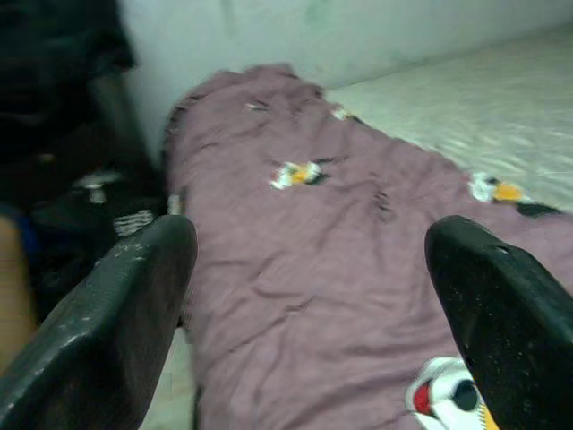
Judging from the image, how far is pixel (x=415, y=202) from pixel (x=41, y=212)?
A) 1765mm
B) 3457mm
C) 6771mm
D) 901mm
D) 901mm

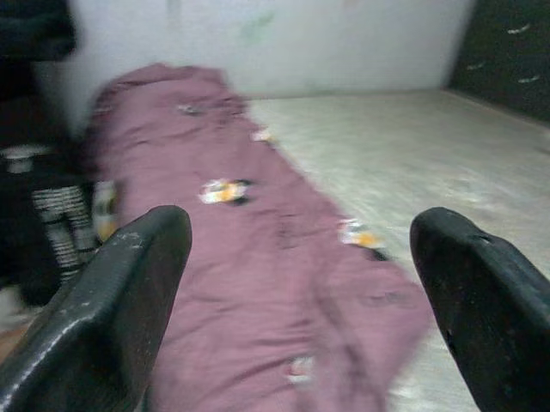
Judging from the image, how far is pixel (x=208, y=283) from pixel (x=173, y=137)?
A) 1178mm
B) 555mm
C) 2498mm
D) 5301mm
B) 555mm

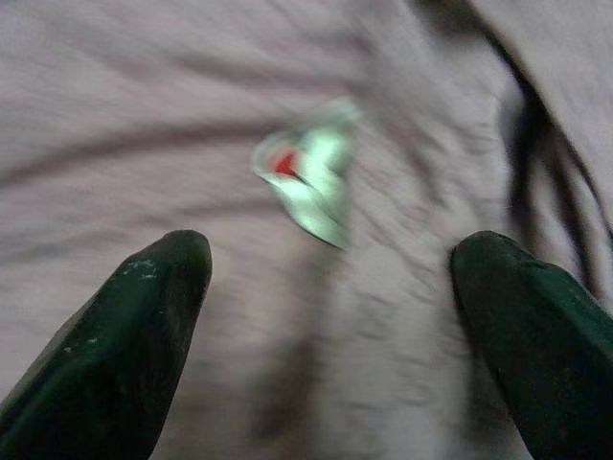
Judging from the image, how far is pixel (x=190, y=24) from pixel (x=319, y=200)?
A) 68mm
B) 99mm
B) 99mm

